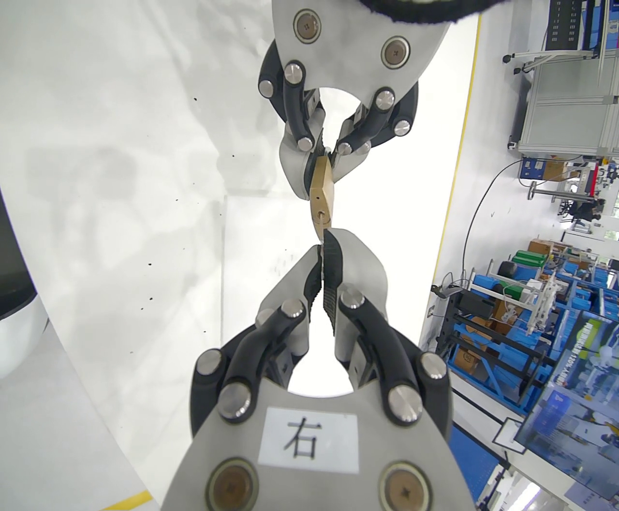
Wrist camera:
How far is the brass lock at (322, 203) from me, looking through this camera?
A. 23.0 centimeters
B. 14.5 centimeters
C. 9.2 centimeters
B

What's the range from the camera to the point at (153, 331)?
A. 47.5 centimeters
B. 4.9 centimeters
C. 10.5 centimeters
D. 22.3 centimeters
D

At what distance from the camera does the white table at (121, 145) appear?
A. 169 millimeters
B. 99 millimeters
A

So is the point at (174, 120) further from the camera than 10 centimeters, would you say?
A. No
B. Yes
B

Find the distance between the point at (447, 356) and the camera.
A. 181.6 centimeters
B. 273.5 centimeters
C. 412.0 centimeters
B

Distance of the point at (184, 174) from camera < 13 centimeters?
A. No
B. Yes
A

